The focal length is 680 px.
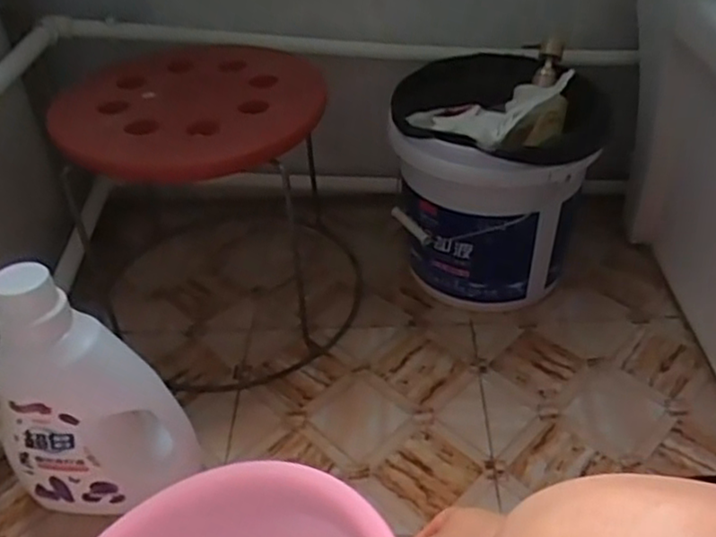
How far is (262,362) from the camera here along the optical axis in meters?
0.88

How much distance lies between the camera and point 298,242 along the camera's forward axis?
3.413 feet

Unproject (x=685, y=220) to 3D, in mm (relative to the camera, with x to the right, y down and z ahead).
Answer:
(415, -61, 844)

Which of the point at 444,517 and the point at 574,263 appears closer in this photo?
the point at 444,517

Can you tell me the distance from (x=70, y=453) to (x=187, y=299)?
34.2 cm

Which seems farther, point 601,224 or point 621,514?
point 601,224

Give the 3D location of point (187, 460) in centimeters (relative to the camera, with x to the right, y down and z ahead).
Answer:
(-17.3, 19.5, 70.0)

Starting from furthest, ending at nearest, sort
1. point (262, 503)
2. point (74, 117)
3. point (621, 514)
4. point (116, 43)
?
point (116, 43) > point (74, 117) > point (262, 503) > point (621, 514)

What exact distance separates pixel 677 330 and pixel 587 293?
0.14 m

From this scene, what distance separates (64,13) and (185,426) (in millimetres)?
577

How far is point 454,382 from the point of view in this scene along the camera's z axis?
2.729ft

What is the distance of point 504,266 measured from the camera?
2.804 feet

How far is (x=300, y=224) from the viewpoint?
1070 mm

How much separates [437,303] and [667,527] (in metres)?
0.74

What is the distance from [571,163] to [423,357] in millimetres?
300

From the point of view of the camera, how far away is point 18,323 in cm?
57.1

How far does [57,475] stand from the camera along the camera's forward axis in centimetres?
66.7

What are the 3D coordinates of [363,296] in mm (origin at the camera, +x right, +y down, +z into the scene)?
(9, 40, 957)

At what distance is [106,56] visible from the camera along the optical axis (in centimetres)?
91.7

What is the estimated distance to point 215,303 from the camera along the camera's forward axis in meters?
0.95

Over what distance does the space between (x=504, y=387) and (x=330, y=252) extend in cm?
34.5

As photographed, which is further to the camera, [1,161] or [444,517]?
[1,161]

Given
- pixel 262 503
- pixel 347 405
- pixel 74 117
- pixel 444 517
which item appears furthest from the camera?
pixel 347 405
